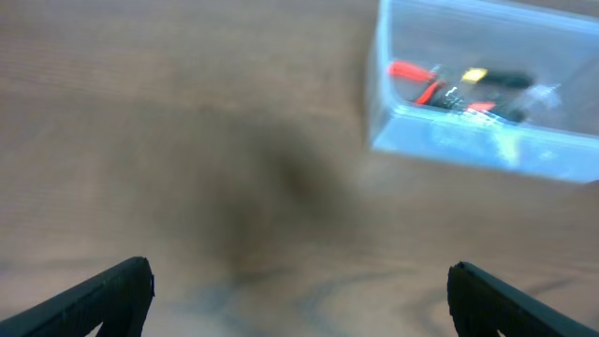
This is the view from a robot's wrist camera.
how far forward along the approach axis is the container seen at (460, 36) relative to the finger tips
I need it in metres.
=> 0.366
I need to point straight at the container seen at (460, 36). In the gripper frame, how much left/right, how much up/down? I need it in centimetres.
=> right 21.1; up 5.5
